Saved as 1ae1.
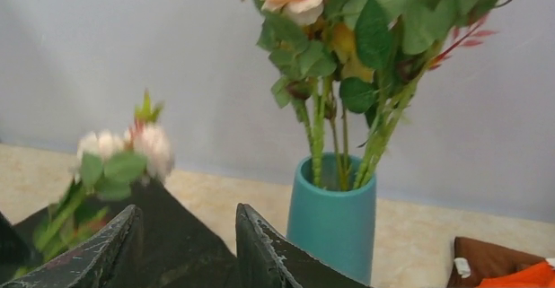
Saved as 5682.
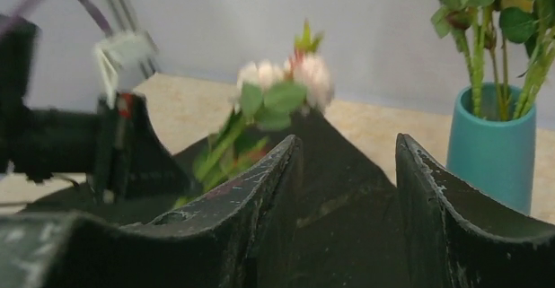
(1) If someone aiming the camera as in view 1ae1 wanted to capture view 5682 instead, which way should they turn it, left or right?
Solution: Left.
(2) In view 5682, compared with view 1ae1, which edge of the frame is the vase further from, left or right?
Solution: Left.
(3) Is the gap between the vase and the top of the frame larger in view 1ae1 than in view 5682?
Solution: Yes.
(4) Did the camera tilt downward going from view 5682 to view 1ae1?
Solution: No.
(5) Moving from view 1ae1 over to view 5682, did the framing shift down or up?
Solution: Down.
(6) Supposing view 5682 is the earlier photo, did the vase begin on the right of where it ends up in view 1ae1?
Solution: Yes.
